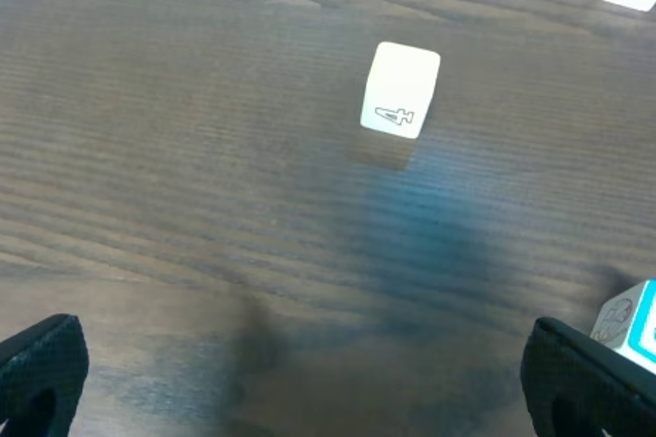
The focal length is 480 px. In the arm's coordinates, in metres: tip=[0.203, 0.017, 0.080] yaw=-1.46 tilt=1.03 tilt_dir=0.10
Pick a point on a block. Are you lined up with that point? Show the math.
Block: at (655, 325)
Going straight down, the gripper lands at: (294, 404)
Offset right in the image ~ 0.120 m
Offset up in the image ~ 0.020 m
Image right, in the arm's axes = (cos(yaw), sin(yaw)) = (cos(-1.46), sin(-1.46)) = (0.111, -0.994)
Image up, in the arm's axes = (-sin(yaw), cos(yaw)) = (0.994, 0.111)
Move = offset right * image right + offset up * image up = 0.120 * (0.111, -0.994) + 0.020 * (0.994, 0.111) = (0.033, -0.117) m
New position = tip + move = (0.203, 0.017) + (0.033, -0.117) = (0.236, -0.100) m
Length of the move = sqrt(0.033**2 + (-0.117)**2) = 0.122 m
Lined up (within 0.02 m)? 0.122 >= 0.02, so no
